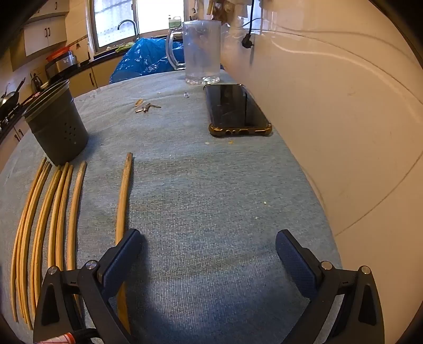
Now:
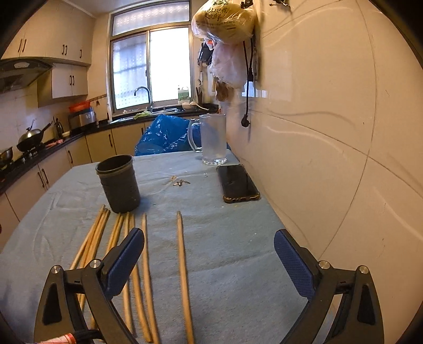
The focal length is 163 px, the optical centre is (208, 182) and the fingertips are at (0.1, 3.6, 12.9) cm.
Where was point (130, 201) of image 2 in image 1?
[70, 146]
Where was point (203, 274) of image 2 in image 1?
[158, 290]
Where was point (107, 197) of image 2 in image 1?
[42, 145]
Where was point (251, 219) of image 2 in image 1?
[257, 171]
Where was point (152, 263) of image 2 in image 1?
[79, 256]
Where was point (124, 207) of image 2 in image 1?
[64, 156]
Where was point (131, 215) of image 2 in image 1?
[69, 167]
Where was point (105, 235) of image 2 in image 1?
[39, 204]
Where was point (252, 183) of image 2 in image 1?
[258, 110]
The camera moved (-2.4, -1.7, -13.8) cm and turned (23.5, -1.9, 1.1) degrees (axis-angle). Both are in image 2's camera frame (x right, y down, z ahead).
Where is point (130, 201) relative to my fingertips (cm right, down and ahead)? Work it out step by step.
Match in image 1: (70, 146)
Lens distortion: too large to triangulate
Depth ≈ 30.5 cm
Right of the camera ≈ -15.9 cm
Down from the camera ≈ 3.8 cm
Offset = (right, down, depth) − fingertips = (-15.9, 3.8, 30.5) − (0.1, 3.6, 12.9) = (-16.0, 0.2, 17.6) cm
If I closed now, would that point be between the fingertips? no
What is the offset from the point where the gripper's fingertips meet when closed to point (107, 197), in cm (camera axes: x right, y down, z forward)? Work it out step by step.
Match in image 1: (42, 145)
Lens distortion: too large to triangulate
Depth ≈ 28.4 cm
Right of the camera ≈ -20.4 cm
Down from the camera ≈ 2.9 cm
Offset = (right, down, depth) − fingertips = (-20.4, 2.9, 28.4) − (0.1, 3.6, 12.9) = (-20.5, -0.7, 15.5) cm
If I closed now, would that point be between the fingertips? no
